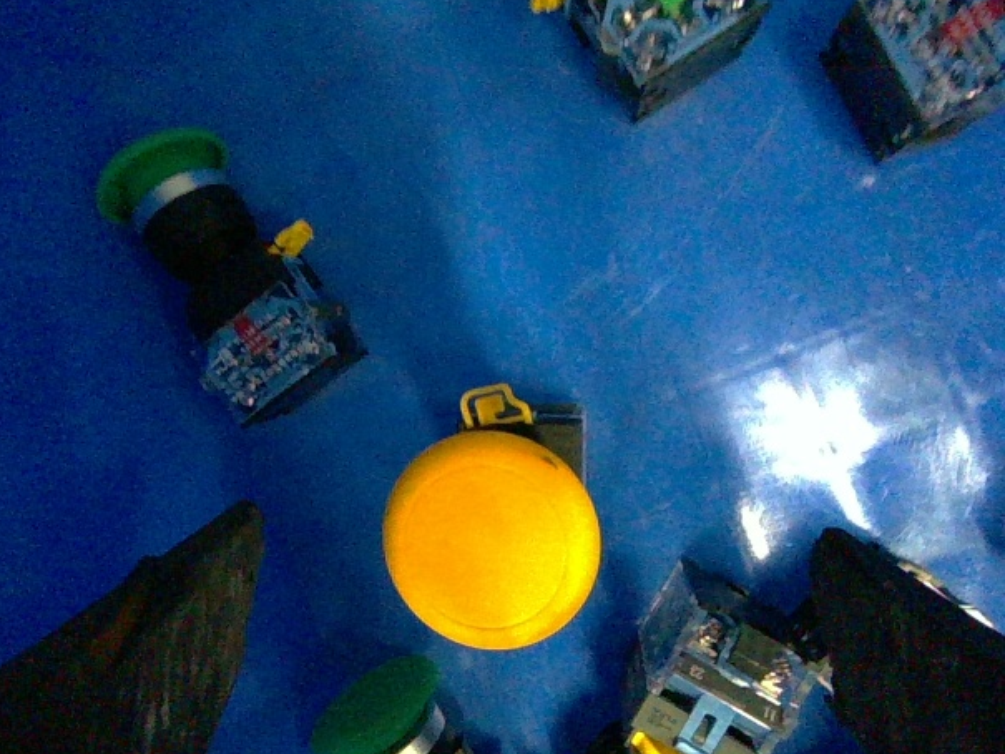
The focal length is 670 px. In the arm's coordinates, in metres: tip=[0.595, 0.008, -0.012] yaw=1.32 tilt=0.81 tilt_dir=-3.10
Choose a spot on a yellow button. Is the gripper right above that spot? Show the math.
Yellow button: pixel (492, 538)
Going straight down, the gripper lands at: (536, 527)
Gap right in the picture ≈ -0.007 m
Gap up in the picture ≈ -0.002 m
Picture right, in the arm's axes = (cos(yaw), sin(yaw)) = (cos(1.32), sin(1.32)) = (0.248, 0.969)
Picture up, in the arm's axes = (-sin(yaw), cos(yaw)) = (-0.969, 0.248)
Move = gap right × picture right + gap up × picture up = -0.007 × (0.248, 0.969) + (-0.002) × (-0.969, 0.248) = (0.000, -0.007) m
New position = tip + move = (0.595, 0.008) + (0.000, -0.007) = (0.595, 0.001) m
Distance to move = √(0.000² + (-0.007)²) = 0.007 m
Lined up (within 0.02 m)? 0.007 < 0.02, so yes
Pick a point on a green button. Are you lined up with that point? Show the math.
Green button: pixel (377, 706)
Going straight down, the gripper lands at: (536, 527)
Gap right in the picture ≈ -0.055 m
Gap up in the picture ≈ -0.044 m
Picture right, in the arm's axes = (cos(yaw), sin(yaw)) = (cos(1.32), sin(1.32)) = (0.248, 0.969)
Picture up, in the arm's axes = (-sin(yaw), cos(yaw)) = (-0.969, 0.248)
Move = gap right × picture right + gap up × picture up = -0.055 × (0.248, 0.969) + (-0.044) × (-0.969, 0.248) = (0.029, -0.064) m
New position = tip + move = (0.595, 0.008) + (0.029, -0.064) = (0.624, -0.056) m
Distance to move = √(0.029² + (-0.064)²) = 0.070 m
Lined up (within 0.02 m)? 0.070 ≥ 0.02, so no
